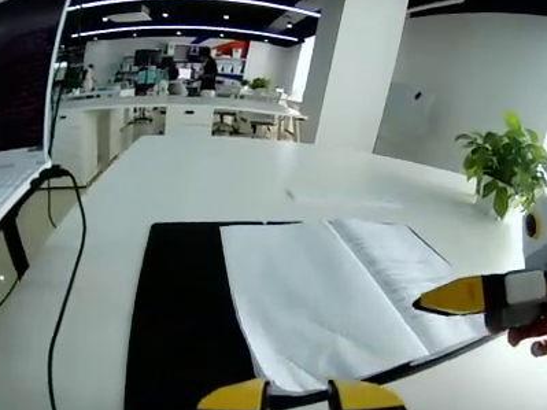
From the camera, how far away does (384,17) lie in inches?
96.77

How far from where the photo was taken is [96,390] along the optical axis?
17.4 cm

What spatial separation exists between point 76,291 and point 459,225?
79.9 cm

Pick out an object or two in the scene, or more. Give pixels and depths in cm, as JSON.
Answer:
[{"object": "folder", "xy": [173, 318], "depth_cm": 26.7}]

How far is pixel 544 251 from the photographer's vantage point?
162 mm

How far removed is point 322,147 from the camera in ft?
3.852

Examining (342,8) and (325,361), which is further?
(342,8)

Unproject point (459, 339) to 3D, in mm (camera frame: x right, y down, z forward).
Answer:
(218, 151, 259)

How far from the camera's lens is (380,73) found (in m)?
2.773

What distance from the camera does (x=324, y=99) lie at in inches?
109.92

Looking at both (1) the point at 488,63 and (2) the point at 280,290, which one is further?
(1) the point at 488,63

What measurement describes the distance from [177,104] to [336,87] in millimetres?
1560

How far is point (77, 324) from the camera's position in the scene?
0.233 metres

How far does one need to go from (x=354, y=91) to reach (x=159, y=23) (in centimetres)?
528.8

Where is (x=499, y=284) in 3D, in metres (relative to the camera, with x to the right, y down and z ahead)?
(0.165, 0.052, 0.157)

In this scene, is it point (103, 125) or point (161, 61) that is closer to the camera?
point (103, 125)

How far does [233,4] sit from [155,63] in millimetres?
2055

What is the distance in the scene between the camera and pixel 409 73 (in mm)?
3285
